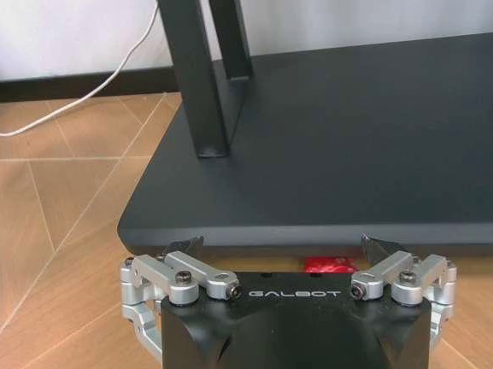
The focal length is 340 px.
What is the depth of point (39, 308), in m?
0.397
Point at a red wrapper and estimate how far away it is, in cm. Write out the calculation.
Pixel: (330, 263)
Edge pixels: (303, 265), (354, 265)
Size in pixels = 354 - 303 = 51 px
Actual size ≈ 5.3 cm
Depth = focal length * actual size / size in pixels = 340 * 5.3 / 51 = 35.3 cm
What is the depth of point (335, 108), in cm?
46.2
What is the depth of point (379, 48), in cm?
58.2
